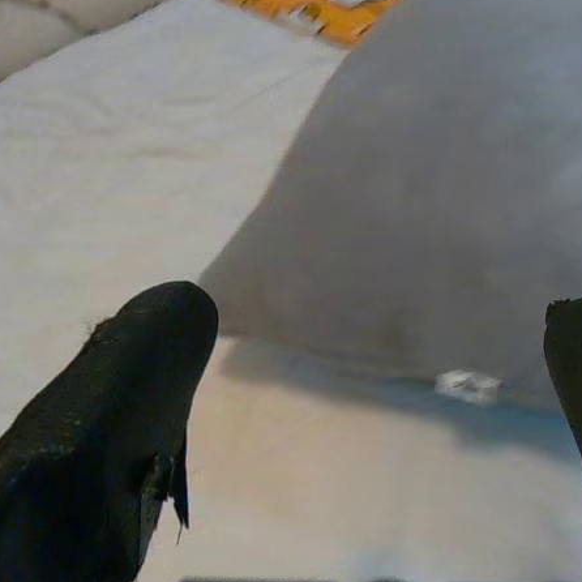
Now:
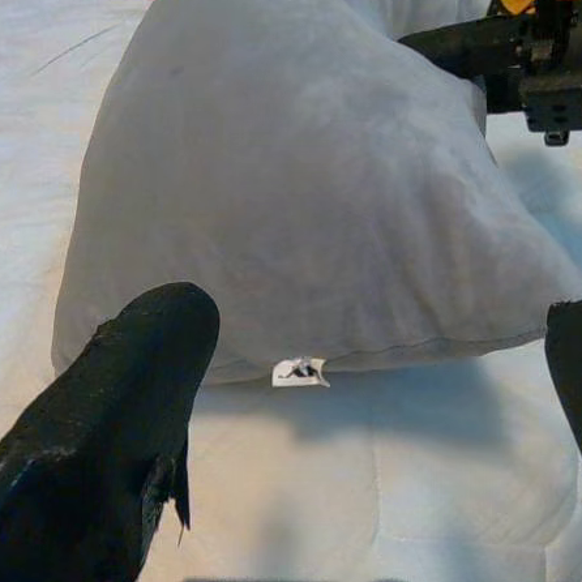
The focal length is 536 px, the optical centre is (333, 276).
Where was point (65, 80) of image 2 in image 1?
[253, 118]
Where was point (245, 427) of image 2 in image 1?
[303, 420]
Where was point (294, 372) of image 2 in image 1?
moved
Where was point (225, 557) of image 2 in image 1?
[259, 514]
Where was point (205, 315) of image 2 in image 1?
on the gripper
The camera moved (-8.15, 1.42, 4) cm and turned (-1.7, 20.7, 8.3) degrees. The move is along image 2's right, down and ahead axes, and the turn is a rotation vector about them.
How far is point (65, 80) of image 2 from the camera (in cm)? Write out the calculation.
Match in image 1: (253, 118)
Lens distortion: small
With the camera's turn undone = (253, 118) rotated by (1.7, -20.7, -8.3) degrees = (4, 107)
Shift in x = 4 - 65 = -61 px
Pixels from centre = 4 - 333 = -329 px
Depth = (focal length × move right - pixels from centre × move ahead) / shift = (536 × (-8.15) - (-329) × 4) / (-61) = (-4368.4 - (-1316)) / (-61) = -3052.4 / (-61) = 50.0 cm
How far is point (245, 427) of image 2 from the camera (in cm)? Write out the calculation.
Match in image 1: (303, 420)
Lens distortion: small
With the camera's turn undone = (303, 420) rotated by (1.7, -20.7, -8.3) degrees = (120, 432)
Shift in x = 120 - 245 = -125 px
Pixels from centre = 120 - 333 = -213 px
Depth = (focal length × move right - pixels from centre × move ahead) / shift = (536 × (-8.15) - (-213) × 4) / (-125) = (-4368.4 - (-852)) / (-125) = -3516.4 / (-125) = 28.1 cm
